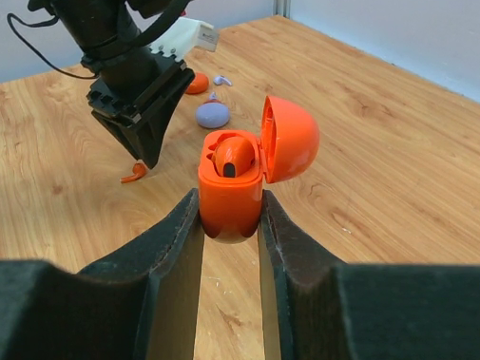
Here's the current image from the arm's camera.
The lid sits 10.9 cm from the camera.
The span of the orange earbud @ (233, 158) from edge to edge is 1.3 cm.
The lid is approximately 1.9 cm in width.
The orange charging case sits 10.7 cm from the camera.
